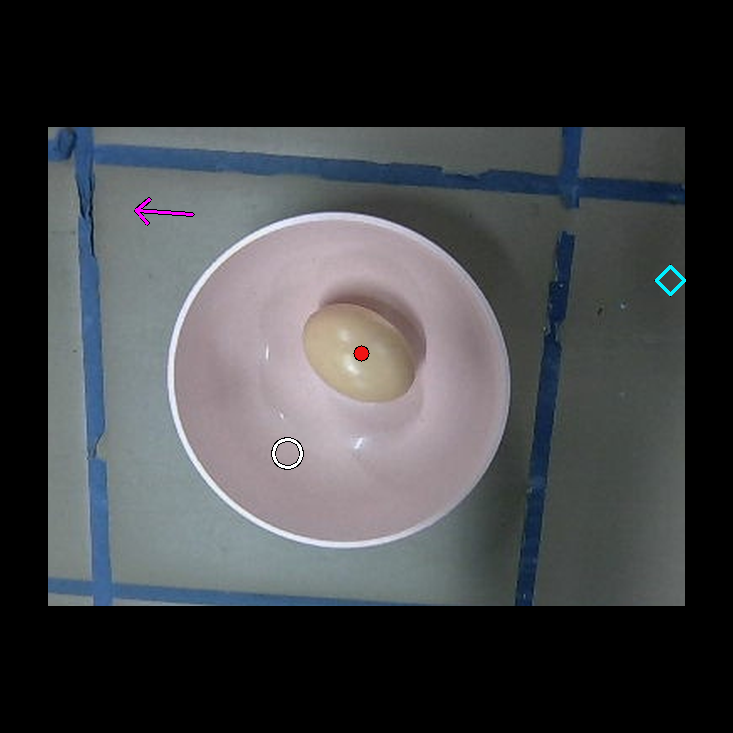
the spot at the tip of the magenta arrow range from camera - 353 millimeters
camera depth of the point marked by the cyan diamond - 338 millimeters
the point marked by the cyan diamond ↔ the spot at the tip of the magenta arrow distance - 237 millimeters
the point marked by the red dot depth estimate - 338 millimeters
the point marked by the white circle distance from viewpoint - 345 millimeters
